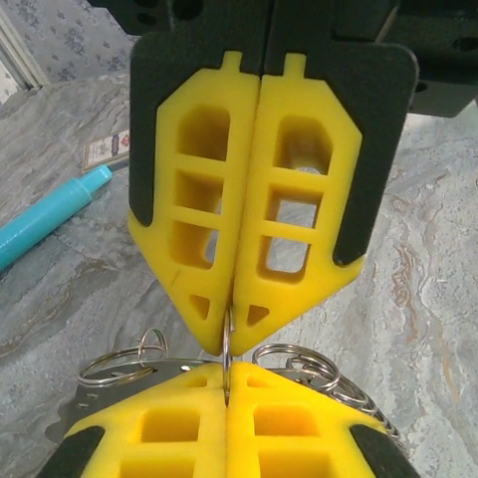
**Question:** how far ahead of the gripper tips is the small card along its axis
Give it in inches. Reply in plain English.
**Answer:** In the pointing direction, the distance still to close between the jaws and the small card is 15.2in.

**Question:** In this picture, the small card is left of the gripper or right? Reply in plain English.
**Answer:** To reach the small card, the hand has to go left.

